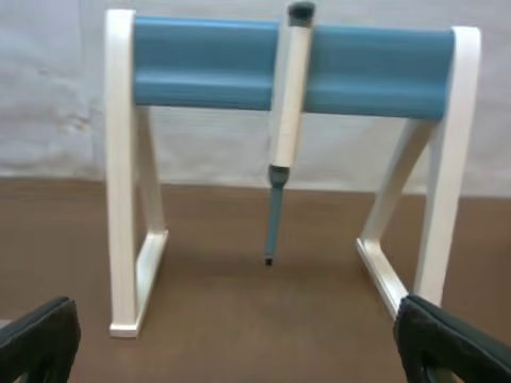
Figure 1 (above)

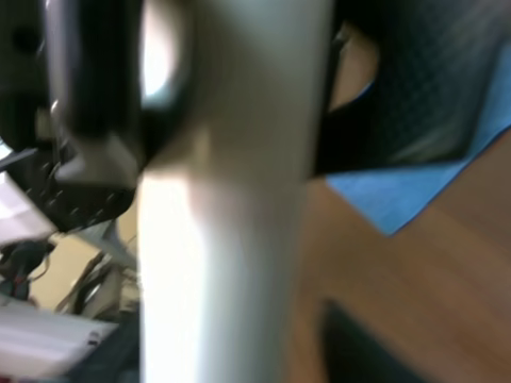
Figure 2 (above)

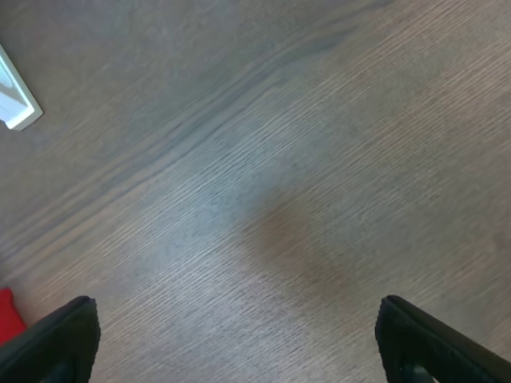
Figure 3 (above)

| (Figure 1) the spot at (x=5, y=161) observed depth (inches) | 23.3 |
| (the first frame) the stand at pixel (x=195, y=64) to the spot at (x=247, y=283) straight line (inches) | 9.8 |
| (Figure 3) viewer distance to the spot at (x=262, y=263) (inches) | 9.9 |
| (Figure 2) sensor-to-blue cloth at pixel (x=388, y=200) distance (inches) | 19.0 |
